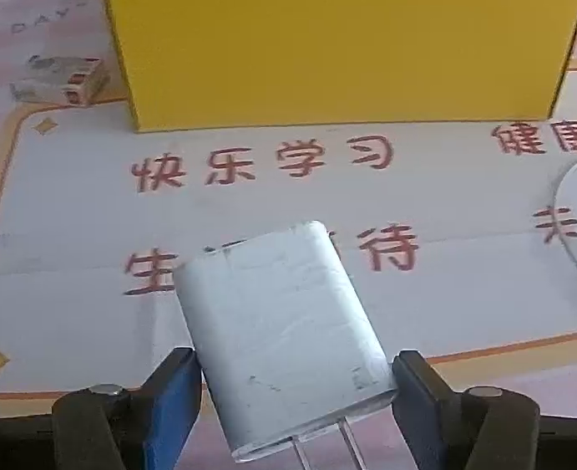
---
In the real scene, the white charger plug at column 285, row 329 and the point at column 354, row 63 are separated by 8 in, point to point.
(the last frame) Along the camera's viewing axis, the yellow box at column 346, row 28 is 12 in out.
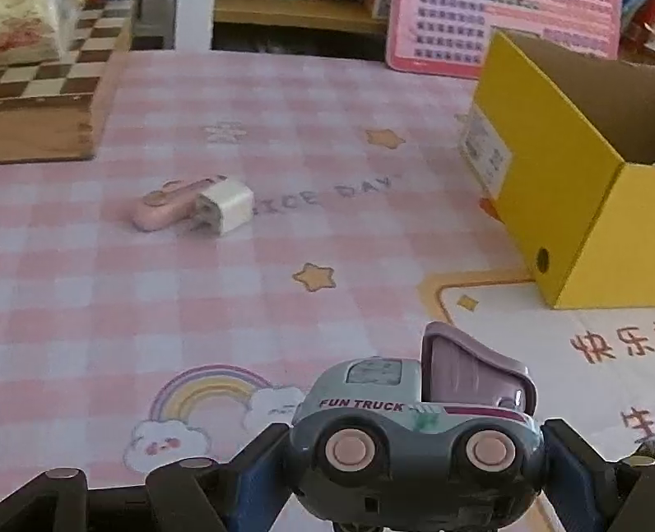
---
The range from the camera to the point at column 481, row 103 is 20 in.
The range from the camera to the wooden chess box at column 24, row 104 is 17 in.
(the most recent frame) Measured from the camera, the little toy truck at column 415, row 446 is 5 in away.
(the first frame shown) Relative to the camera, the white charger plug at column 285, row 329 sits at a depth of 5 in.
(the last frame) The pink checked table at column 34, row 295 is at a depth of 14 in.
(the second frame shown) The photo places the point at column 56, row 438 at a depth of 11 in.
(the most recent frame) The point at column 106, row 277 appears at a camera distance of 14 in.
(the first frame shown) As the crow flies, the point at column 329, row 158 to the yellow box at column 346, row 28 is 3 in.
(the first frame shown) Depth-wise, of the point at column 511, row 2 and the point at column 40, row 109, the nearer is the point at column 511, row 2.
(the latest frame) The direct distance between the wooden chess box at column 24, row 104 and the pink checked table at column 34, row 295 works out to 7 in.
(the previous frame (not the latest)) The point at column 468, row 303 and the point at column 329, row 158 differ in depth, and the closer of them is the point at column 468, row 303.
